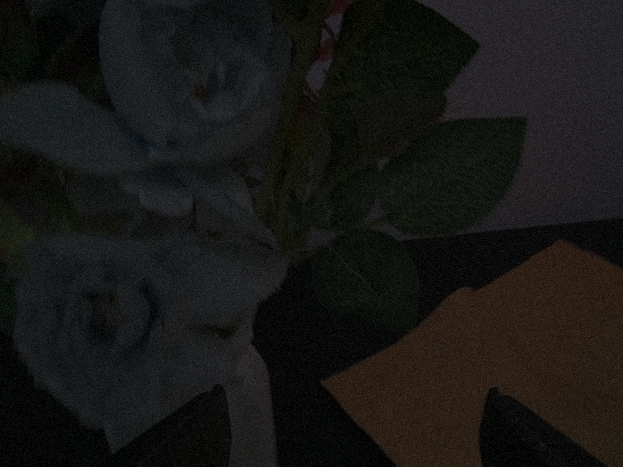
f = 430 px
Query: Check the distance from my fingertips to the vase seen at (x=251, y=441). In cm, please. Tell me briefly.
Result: About 15.3 cm.
